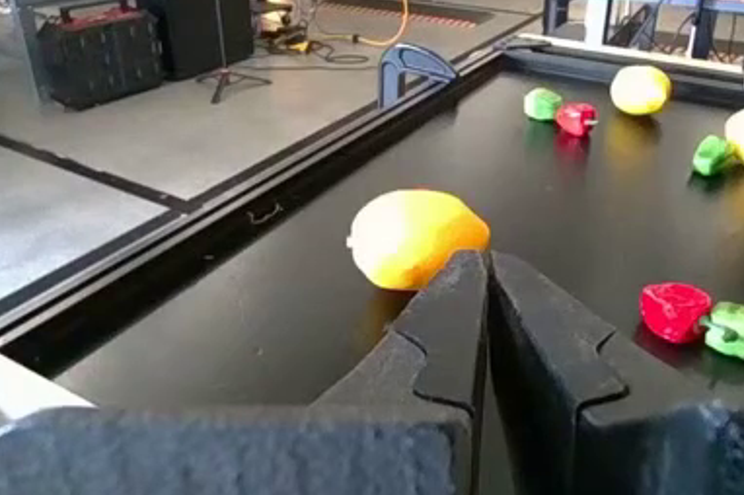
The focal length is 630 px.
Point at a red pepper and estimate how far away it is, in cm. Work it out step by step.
Pixel: (676, 303)
Opposite edges: (663, 338), (682, 282)
Size in pixels = √((682 − 663)² + (338 − 282)²) = 59 px
Real size ≈ 3.2 cm
Distance = focal length × real size / size in pixels = 630 × 3.2 / 59 = 34.2 cm
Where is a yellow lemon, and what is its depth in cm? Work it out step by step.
Pixel: (417, 225)
Opposite edges: (359, 266), (464, 202)
Size in pixels = √((464 − 359)² + (266 − 202)²) = 123 px
Real size ≈ 7.0 cm
Distance = focal length × real size / size in pixels = 630 × 7.0 / 123 = 35.9 cm
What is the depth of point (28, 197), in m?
2.175
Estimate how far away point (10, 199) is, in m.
2.158
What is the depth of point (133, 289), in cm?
35.3
